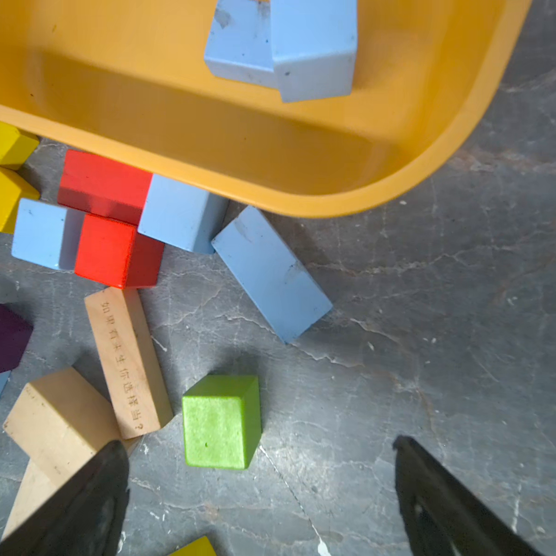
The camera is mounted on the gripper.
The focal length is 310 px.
Which has less clearance from the photo's bottom edge, the long blue building block at pixel <181, 218> or the green block at pixel <221, 402>? the green block
After turning this image 90 degrees to the right, is the yellow tub at pixel <91, 72> in the top or bottom half? top
